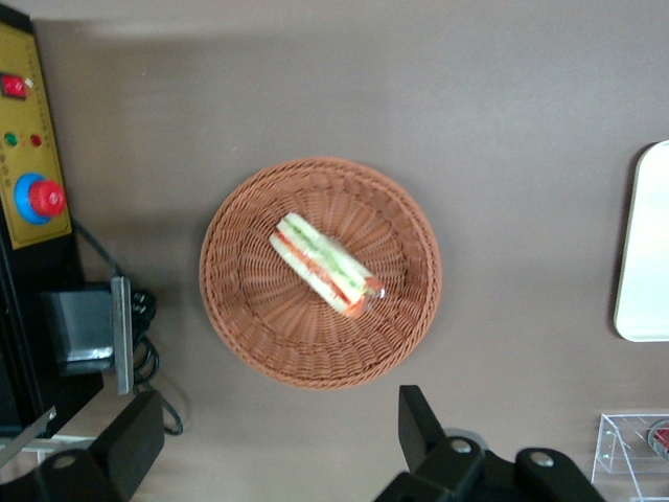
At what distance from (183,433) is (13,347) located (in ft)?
0.886

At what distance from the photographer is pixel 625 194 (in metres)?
0.507

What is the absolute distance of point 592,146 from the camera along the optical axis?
49.4 centimetres

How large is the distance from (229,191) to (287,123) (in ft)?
0.371

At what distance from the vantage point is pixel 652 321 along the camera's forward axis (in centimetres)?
54.6

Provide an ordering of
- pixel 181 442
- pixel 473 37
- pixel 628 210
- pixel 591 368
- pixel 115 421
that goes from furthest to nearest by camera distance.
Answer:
1. pixel 181 442
2. pixel 591 368
3. pixel 628 210
4. pixel 473 37
5. pixel 115 421

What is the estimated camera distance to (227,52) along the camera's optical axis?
0.477 m

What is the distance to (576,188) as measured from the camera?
0.507 meters

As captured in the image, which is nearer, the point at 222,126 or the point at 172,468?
the point at 222,126

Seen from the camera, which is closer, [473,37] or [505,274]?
[473,37]

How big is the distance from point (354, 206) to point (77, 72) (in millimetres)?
370

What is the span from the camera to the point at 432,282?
483 mm

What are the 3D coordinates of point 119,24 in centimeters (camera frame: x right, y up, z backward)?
(-25.5, 27.1, -47.2)

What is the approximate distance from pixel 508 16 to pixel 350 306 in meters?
0.378

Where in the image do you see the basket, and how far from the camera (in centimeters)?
(274, 322), 54.6 centimeters

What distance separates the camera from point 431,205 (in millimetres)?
516

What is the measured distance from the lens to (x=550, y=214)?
516 mm

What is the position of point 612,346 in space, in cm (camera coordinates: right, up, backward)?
(38.1, -12.6, -55.9)
